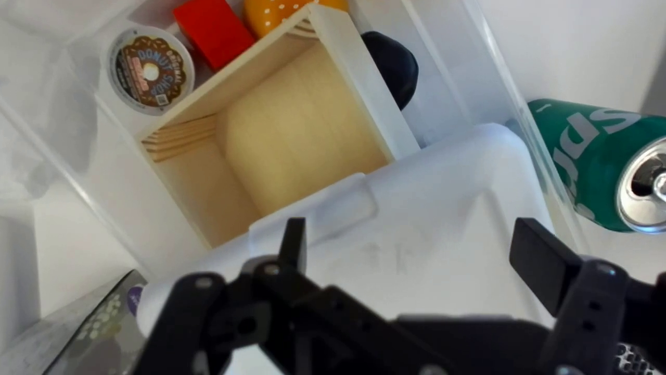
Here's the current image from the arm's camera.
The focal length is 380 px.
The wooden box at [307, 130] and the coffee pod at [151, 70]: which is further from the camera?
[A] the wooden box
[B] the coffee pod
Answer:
A
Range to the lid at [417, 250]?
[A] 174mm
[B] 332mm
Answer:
A
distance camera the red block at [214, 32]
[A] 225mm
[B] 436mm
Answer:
A
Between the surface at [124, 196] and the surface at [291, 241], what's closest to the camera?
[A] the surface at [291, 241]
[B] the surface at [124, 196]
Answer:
A
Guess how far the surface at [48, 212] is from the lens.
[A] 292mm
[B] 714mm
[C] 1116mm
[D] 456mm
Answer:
A
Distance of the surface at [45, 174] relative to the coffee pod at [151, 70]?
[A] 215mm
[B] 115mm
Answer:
B
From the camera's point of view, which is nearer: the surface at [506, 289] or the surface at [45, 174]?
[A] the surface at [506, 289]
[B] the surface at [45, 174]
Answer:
A
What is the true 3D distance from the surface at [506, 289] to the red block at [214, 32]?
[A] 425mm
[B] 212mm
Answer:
B
